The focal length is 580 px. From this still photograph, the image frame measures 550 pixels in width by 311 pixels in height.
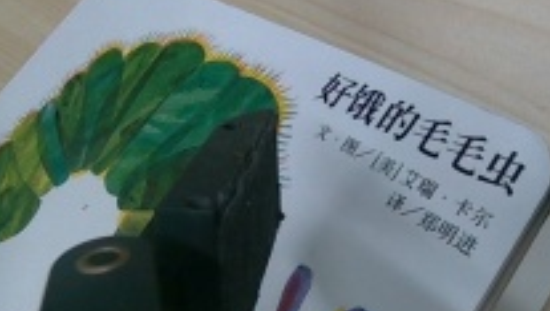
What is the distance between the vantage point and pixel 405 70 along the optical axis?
18.2 centimetres

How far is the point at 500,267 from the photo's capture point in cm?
9.1

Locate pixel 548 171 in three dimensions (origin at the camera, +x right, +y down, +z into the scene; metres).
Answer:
(0.047, 0.003, 0.093)

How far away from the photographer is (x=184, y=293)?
0.250 feet

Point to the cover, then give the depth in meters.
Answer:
(394, 192), 0.109 meters

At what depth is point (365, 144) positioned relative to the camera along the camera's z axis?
12.1 cm

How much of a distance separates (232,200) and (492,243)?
45 mm

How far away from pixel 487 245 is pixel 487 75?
9.3 centimetres

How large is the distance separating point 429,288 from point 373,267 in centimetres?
1.1

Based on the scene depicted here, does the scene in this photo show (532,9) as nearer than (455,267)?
No

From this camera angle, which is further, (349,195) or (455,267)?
(349,195)

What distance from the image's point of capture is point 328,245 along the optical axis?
0.11 metres

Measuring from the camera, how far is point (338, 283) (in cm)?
10.4

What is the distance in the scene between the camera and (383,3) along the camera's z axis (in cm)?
19.2

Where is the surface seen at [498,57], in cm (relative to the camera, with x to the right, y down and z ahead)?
(7.0, -3.1, 17.2)

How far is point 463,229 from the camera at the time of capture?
9.6cm

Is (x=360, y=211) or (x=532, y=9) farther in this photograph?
(x=532, y=9)
